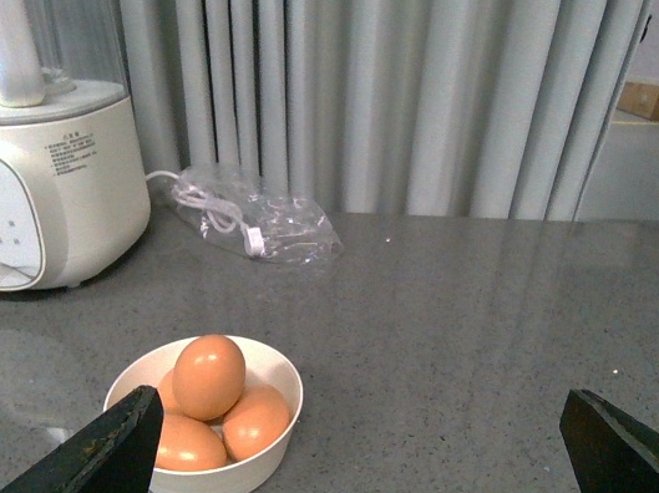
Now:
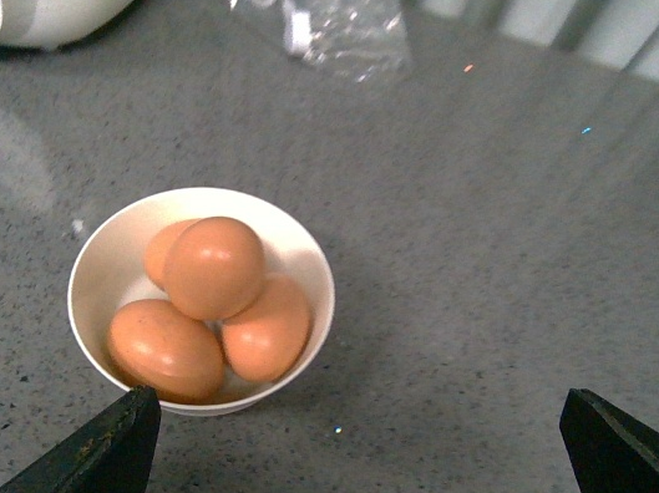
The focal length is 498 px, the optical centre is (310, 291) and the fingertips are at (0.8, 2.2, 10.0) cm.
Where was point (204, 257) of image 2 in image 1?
[198, 362]
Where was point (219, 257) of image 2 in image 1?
[209, 359]
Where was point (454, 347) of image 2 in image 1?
[417, 423]
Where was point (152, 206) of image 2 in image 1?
[159, 354]
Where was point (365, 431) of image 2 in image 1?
out of view
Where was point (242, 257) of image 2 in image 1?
[225, 357]
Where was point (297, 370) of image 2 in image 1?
[280, 436]
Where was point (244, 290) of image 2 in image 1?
[232, 384]
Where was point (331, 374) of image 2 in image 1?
[319, 459]
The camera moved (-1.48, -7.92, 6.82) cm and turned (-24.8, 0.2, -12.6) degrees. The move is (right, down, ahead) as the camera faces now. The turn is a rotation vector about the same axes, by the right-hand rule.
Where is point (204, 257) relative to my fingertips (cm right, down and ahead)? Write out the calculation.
Same point in image 1: (198, 362)
Lens distortion: small
Without the rotation = (198, 362) rotated by (24.8, -0.2, 12.6) degrees = (202, 115)
Disparity in y = 115 − 257 = -142 px
Pixels from centre = 115 − 291 = -176 px
Depth = (focal length × move down − pixels from centre × move ahead) / disparity = (498 × (-7.92) − (-176) × 6.82) / (-142) = (-3944.16 − (-1200.32)) / (-142) = -2743.84 / (-142) = 19.3 cm
Right of the camera = (x − centre x) × depth / focal length = (204 − 310) × 19.3 / 498 = -4.1 cm
Down from the camera = (y − centre y) × depth / focal length = (257 − 291) × 19.3 / 498 = -1.3 cm
Offset = (right, down, depth) − fingertips = (-4.1, -1.3, 19.3) − (0.8, 2.2, 10.0) = (-4.9, -3.5, 9.3) cm
Would the fingertips close on that exact spot? no
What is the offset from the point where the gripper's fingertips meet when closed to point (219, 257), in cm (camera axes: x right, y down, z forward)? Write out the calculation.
Same point in image 1: (209, 359)
Lens distortion: small
Without the rotation = (209, 359) rotated by (24.8, -0.2, 12.6) degrees = (214, 115)
Disparity in y = 115 − 257 = -142 px
Pixels from centre = 115 − 291 = -176 px
Depth = (focal length × move down − pixels from centre × move ahead) / disparity = (498 × (-7.92) − (-176) × 6.82) / (-142) = (-3944.16 − (-1200.32)) / (-142) = -2743.84 / (-142) = 19.3 cm
Right of the camera = (x − centre x) × depth / focal length = (219 − 310) × 19.3 / 498 = -3.5 cm
Down from the camera = (y − centre y) × depth / focal length = (257 − 291) × 19.3 / 498 = -1.3 cm
Offset = (right, down, depth) − fingertips = (-3.5, -1.3, 19.3) − (0.8, 2.2, 10.0) = (-4.3, -3.5, 9.3) cm
Would the fingertips close on that exact spot? no
